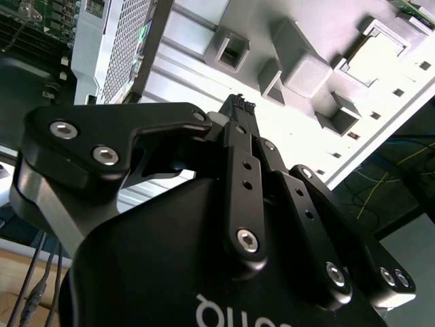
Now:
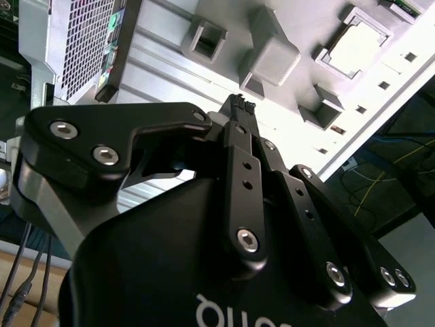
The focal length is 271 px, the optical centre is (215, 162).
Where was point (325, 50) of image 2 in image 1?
[344, 60]
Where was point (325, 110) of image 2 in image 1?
[342, 116]
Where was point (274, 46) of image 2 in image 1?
[308, 62]
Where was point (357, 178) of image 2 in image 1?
[360, 179]
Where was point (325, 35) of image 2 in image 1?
[344, 45]
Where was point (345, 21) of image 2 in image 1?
[364, 32]
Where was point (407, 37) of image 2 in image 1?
[423, 47]
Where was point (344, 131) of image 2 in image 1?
[358, 137]
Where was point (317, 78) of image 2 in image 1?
[334, 86]
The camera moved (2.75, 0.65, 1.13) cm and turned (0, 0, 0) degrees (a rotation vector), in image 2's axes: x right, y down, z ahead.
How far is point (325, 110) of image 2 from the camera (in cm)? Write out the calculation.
Same point in image 1: (342, 116)
Lens distortion: small
With the camera's turn undone = (342, 116) rotated by (0, 0, 0) degrees = (342, 116)
Disparity in x = 342 - 325 = 17 px
Pixels from centre = 342 - 215 = 127 px
Depth = (focal length · move right - pixels from centre · move ahead) / disparity = (271 · 2.75 - 127 · 1.13) / 17 = (745.25 - 143.51) / 17 = 601.74 / 17 = 35.4 cm
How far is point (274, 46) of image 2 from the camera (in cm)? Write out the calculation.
Same point in image 1: (308, 62)
Lens distortion: small
With the camera's turn undone = (308, 62) rotated by (0, 0, 0) degrees = (308, 62)
Disparity in x = 308 - 274 = 34 px
Pixels from centre = 308 - 215 = 93 px
Depth = (focal length · move right - pixels from centre · move ahead) / disparity = (271 · 2.75 - 93 · 1.13) / 34 = (745.25 - 105.09) / 34 = 640.16 / 34 = 18.8 cm
